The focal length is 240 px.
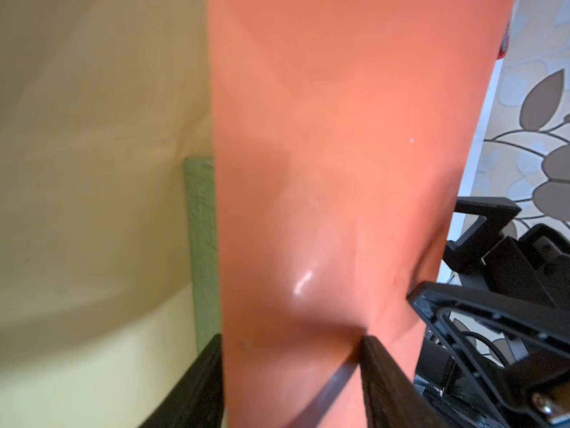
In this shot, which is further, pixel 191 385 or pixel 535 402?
pixel 535 402

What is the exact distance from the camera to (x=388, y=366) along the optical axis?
72 millimetres

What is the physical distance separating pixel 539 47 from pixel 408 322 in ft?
2.25

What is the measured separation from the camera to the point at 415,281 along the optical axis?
0.13 m

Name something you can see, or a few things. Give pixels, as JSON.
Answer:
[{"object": "gift box", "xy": [201, 237]}]

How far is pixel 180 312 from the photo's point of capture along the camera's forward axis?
11.9cm

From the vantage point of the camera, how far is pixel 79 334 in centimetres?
9.4

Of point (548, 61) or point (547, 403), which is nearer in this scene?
point (547, 403)

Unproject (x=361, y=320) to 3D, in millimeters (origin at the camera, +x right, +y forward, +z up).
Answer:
(31, 93, -39)

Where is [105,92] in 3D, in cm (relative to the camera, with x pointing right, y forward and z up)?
(-6.0, 8.2, 3.8)

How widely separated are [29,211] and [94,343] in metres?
0.05

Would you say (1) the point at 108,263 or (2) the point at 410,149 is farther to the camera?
(1) the point at 108,263

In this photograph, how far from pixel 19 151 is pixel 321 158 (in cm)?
8.8

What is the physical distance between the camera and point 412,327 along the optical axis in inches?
5.61

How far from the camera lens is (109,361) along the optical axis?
10.3 cm

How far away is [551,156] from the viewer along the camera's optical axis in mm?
479

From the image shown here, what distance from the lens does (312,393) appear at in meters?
0.08

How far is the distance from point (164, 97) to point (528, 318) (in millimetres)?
180
